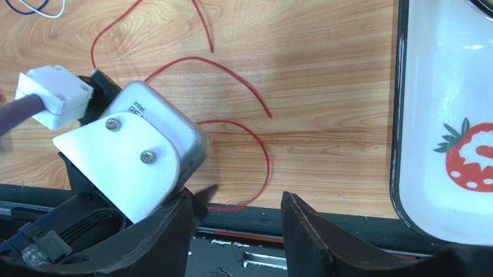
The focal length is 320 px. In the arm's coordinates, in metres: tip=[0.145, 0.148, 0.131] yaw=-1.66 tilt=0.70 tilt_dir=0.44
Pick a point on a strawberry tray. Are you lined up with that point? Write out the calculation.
Strawberry tray: pixel (444, 99)
Where the gripper would land if it went straight down: (296, 145)
Gap right in the image ≈ 0.097 m
Gap up in the image ≈ 0.040 m
Image right, in the arm's axes = (cos(yaw), sin(yaw)) = (cos(-1.66), sin(-1.66)) = (-0.089, -0.996)
Image up, in the arm's axes = (-sin(yaw), cos(yaw)) = (0.996, -0.089)
Move = gap right × image right + gap up × image up = 0.097 × (-0.089, -0.996) + 0.040 × (0.996, -0.089) = (0.031, -0.100) m
New position = tip + move = (0.145, 0.148) + (0.031, -0.100) = (0.176, 0.048) m
Distance to move = √(0.031² + (-0.100)²) = 0.105 m
Lined up (within 0.02 m)? 0.105 ≥ 0.02, so no
